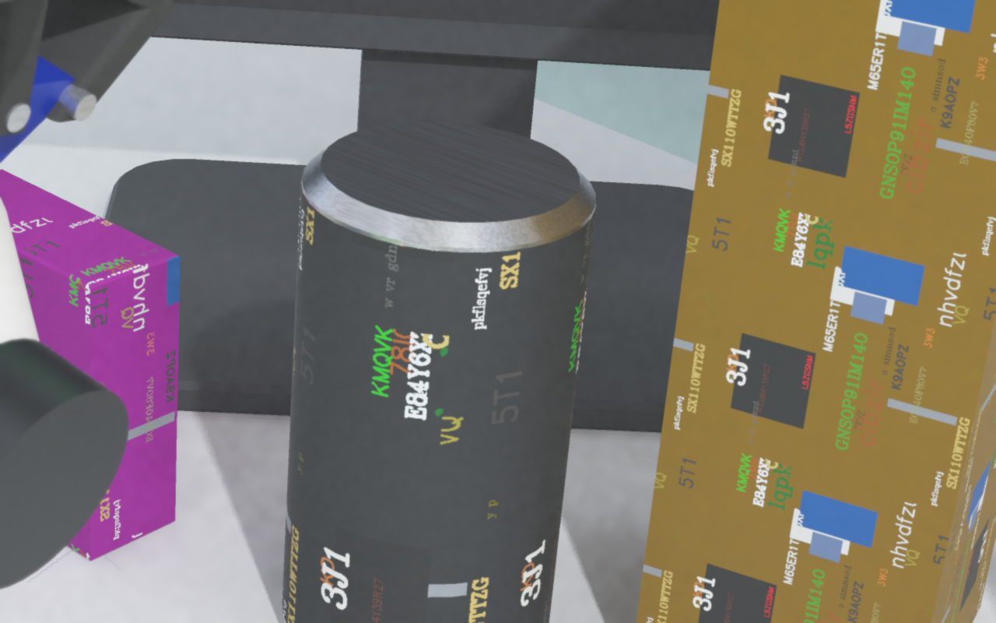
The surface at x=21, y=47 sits twenty-nine centimetres from the camera.
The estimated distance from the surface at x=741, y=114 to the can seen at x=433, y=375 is nine centimetres.
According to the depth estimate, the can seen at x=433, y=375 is forty-five centimetres from the camera.
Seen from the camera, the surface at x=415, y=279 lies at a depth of forty-four centimetres.
